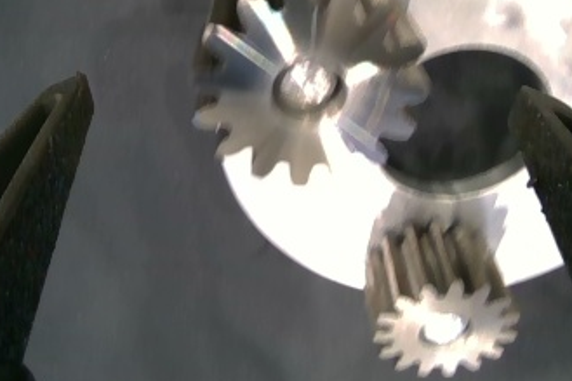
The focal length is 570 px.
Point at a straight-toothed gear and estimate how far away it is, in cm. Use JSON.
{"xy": [315, 72], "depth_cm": 11.8}
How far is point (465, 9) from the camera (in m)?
0.14
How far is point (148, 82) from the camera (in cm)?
16.2
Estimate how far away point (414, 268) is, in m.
0.17
